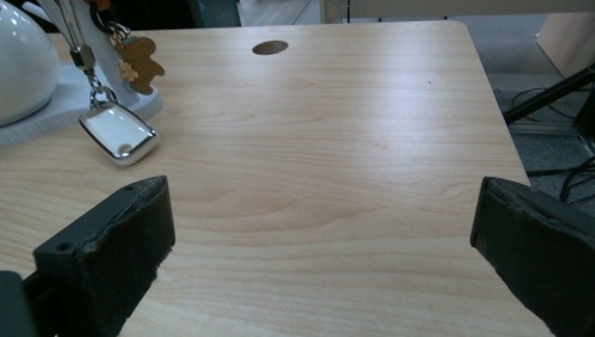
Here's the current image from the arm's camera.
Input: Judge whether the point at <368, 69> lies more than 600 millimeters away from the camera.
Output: No
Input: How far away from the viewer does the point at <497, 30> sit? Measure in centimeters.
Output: Depth: 184.0 centimeters.
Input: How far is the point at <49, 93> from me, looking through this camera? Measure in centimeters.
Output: Roughly 32.0 centimeters.
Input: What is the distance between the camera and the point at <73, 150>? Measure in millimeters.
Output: The point at <73, 150> sits about 284 millimeters away.
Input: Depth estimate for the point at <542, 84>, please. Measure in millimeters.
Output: 1355 millimeters or so.
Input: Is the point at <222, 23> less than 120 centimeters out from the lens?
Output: No
